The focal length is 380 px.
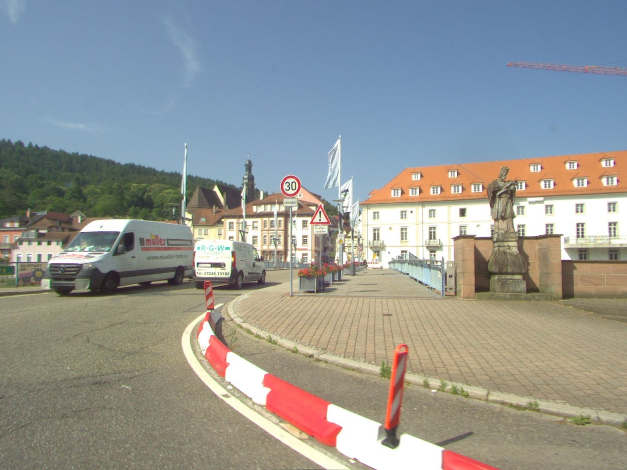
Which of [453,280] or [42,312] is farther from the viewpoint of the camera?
[453,280]

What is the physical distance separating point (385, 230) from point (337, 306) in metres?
56.4

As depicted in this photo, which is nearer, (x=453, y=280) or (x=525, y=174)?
(x=453, y=280)

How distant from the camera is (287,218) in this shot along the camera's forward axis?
255 feet

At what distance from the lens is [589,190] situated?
182 ft

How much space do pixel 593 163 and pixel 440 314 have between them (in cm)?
6641

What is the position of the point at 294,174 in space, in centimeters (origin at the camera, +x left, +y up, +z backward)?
(55, 162, -1081)

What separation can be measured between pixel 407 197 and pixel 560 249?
5542 cm

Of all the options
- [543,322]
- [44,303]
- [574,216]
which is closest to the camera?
[543,322]

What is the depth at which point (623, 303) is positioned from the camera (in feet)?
30.1

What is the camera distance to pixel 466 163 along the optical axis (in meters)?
67.4

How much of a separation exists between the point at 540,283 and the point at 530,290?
30 centimetres

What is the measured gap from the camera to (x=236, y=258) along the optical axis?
46.6 feet

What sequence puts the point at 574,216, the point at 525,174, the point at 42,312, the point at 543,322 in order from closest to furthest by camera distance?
the point at 543,322 < the point at 42,312 < the point at 574,216 < the point at 525,174

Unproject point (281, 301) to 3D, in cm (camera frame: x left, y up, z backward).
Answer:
(82, -163, -974)

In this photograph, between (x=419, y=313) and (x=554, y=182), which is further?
(x=554, y=182)

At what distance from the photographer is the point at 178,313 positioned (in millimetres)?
8645

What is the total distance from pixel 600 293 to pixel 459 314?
4960 millimetres

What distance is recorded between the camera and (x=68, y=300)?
10.5 meters

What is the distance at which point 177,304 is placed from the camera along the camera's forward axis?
9.81 metres

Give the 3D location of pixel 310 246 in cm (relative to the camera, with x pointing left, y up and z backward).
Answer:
(50, -226, -7635)

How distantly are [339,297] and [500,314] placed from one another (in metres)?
3.89

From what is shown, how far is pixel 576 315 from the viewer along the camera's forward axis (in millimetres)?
8340
